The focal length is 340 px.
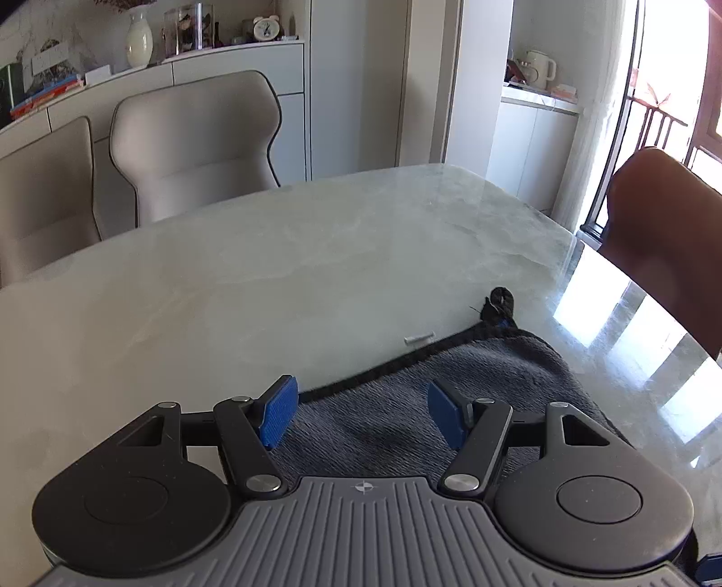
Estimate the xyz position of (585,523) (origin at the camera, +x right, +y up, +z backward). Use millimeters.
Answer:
(38, -38, -40)

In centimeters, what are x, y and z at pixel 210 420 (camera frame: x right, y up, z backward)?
(-4.3, -3.3, -8.4)

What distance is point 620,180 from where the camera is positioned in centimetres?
53.2

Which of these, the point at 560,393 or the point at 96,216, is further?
the point at 96,216

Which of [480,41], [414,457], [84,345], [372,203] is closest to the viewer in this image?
[414,457]

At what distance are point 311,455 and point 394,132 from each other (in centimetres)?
131.8

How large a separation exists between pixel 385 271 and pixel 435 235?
0.079 metres

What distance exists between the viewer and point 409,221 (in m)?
0.327

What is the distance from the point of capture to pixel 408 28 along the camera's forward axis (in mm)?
925

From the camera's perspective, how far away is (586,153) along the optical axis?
1.590 m

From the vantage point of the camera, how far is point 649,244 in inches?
20.13

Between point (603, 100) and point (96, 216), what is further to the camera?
point (603, 100)

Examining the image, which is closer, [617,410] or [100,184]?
[617,410]

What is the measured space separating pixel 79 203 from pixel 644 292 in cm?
107.7

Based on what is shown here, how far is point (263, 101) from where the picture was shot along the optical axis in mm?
745

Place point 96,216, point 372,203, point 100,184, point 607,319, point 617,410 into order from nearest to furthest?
point 617,410
point 607,319
point 372,203
point 96,216
point 100,184

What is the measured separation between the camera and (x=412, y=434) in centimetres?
15.1

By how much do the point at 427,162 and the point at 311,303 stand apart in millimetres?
1116

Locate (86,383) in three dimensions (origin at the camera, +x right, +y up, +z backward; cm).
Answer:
(-18.6, -5.4, -16.8)

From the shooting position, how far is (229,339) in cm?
20.7

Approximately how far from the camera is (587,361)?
0.658 feet

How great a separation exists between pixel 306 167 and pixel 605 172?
6.127ft

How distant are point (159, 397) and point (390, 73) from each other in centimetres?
127.0
